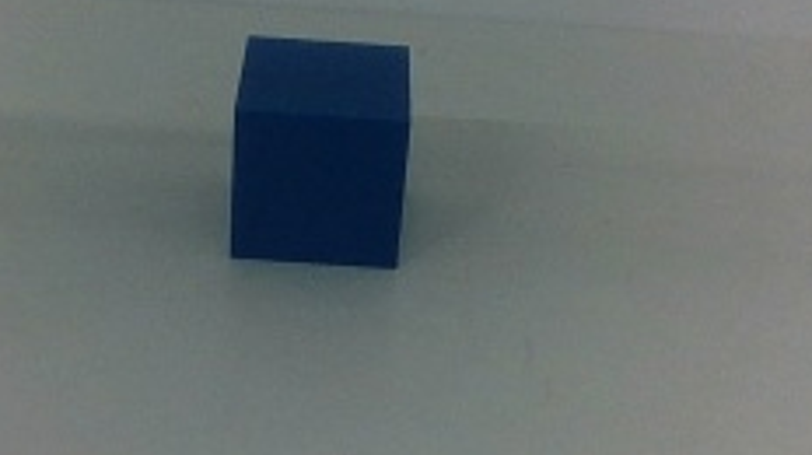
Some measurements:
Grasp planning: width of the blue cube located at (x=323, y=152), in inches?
2.0 in
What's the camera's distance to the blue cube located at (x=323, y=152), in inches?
18.0 in
